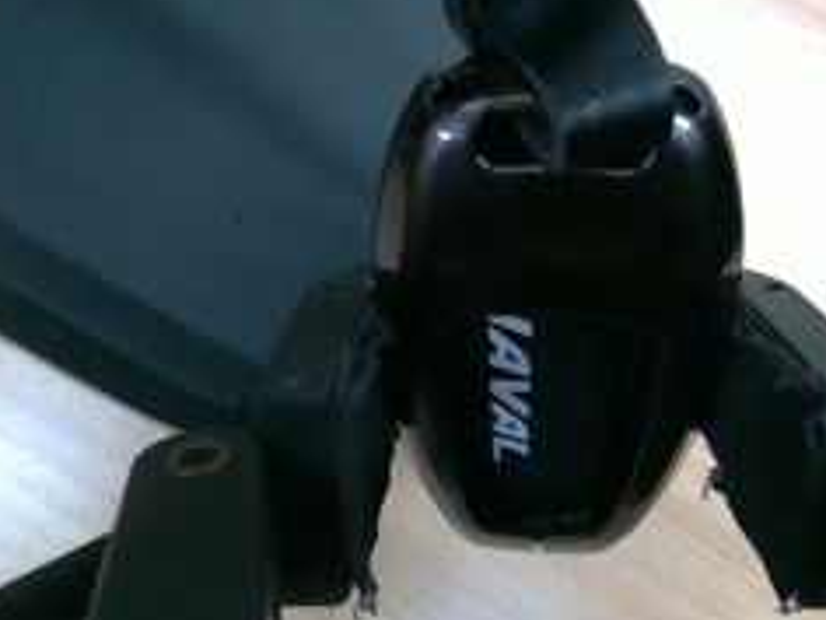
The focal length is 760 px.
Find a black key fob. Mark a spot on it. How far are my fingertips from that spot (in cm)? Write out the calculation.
Where the fingertips would meet: pixel (538, 324), depth ≈ 11.2 cm
Black key fob: pixel (554, 288), depth ≈ 8.5 cm
Ahead = object depth - fingertip depth = 8.5 - 11.2 = -2.7 cm
Right of the fingertips ≈ 0.0 cm
Down from the fingertips ≈ -0.5 cm
Straight-line distance = √(ahead² + right² + down²) = √((-2.7)² + 0.0² + (-0.5)²) = 2.7 cm
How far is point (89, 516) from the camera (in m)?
0.220
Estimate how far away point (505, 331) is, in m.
0.087
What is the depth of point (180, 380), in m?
0.217
